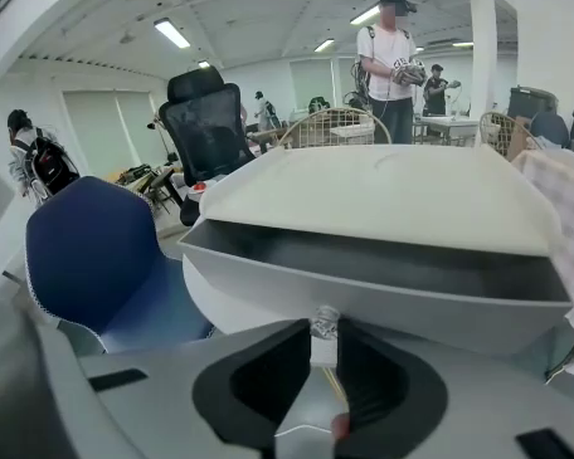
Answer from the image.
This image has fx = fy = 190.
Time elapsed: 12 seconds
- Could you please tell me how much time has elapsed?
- 12 seconds have elapsed.
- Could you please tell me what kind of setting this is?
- A bright indoor workspace
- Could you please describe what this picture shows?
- A black two-fingered gripper is at the clear knob of a partly open drawer in a white piece of furniture, with chairs and several people in the room behind it.
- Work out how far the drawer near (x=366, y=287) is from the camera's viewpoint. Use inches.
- The camera is 3.1 inches from the drawer near (x=366, y=287).
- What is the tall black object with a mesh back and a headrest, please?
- An office chair
